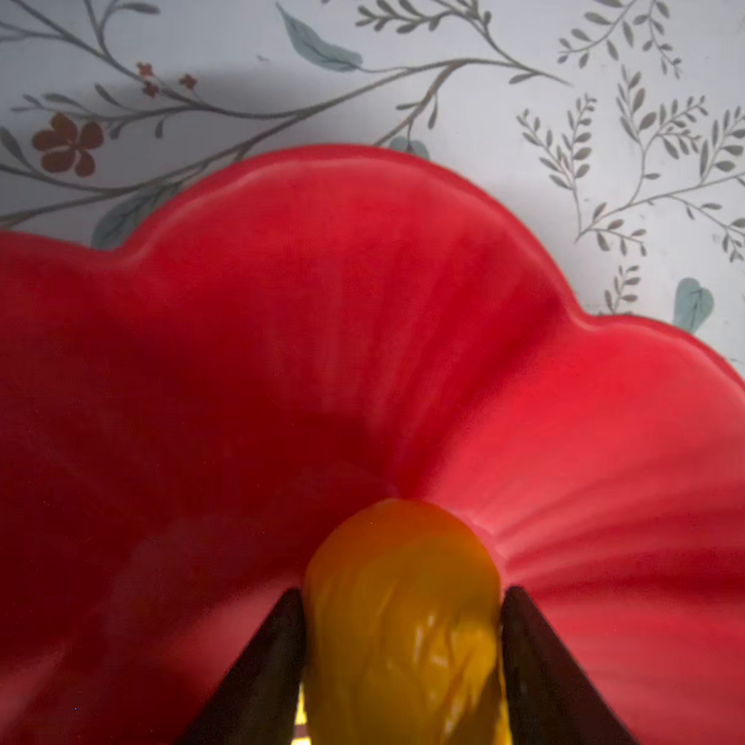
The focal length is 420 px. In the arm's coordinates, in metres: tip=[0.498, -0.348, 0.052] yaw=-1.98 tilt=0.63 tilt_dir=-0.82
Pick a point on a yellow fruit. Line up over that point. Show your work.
Yellow fruit: pixel (403, 580)
Spot straight below the gripper: (400, 607)
Error right in the picture ≈ -0.004 m
Error up in the picture ≈ 0.011 m
Picture right, in the arm's axes = (cos(yaw), sin(yaw)) = (cos(-1.98), sin(-1.98)) = (-0.398, -0.917)
Picture up, in the arm's axes = (-sin(yaw), cos(yaw)) = (0.917, -0.398)
Move = error right × picture right + error up × picture up = -0.004 × (-0.398, -0.917) + 0.011 × (0.917, -0.398) = (0.012, -0.001) m
New position = tip + move = (0.498, -0.348) + (0.012, -0.001) = (0.510, -0.349) m
Distance to move = √(0.012² + (-0.001)²) = 0.012 m
Lined up before the move (within 0.02 m)? 0.012 < 0.02, so yes
